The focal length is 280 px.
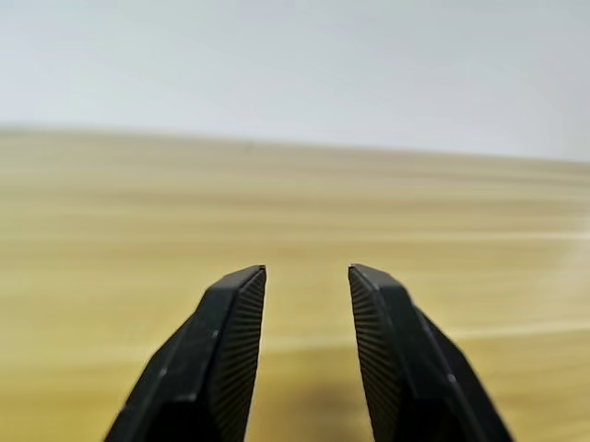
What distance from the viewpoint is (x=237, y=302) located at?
70 mm

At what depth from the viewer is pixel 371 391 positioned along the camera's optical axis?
7.0 cm

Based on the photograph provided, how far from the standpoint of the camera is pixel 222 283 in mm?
76

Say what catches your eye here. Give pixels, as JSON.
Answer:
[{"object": "pale wall", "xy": [296, 64]}]

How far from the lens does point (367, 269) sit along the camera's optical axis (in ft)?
0.290

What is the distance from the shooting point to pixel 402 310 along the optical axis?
66mm

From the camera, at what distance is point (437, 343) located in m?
0.062

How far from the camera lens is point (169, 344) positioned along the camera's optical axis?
0.060 meters

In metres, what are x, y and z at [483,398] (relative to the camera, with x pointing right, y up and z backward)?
(0.039, -0.034, -0.059)

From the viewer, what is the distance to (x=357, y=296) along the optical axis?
0.085 metres
